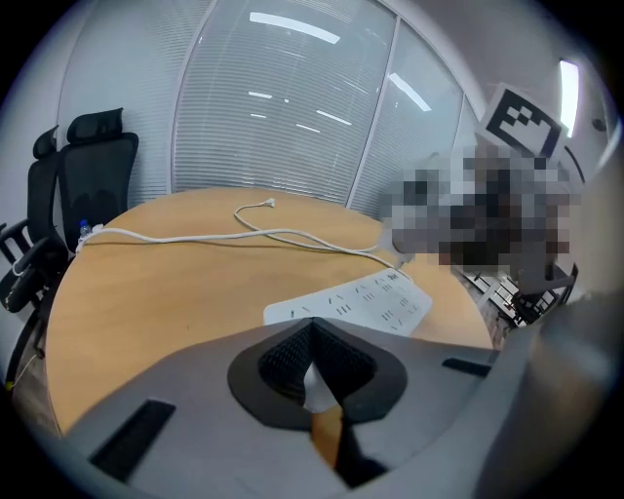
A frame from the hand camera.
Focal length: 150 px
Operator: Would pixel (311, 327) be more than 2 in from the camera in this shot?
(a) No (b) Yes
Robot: b
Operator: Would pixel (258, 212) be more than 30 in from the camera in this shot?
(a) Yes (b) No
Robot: b
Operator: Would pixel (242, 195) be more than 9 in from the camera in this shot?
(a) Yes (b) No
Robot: a
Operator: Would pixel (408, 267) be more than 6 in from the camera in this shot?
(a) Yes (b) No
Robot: a
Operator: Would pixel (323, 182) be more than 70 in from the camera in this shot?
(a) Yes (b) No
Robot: b
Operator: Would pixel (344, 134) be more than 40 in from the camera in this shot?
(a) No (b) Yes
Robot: a
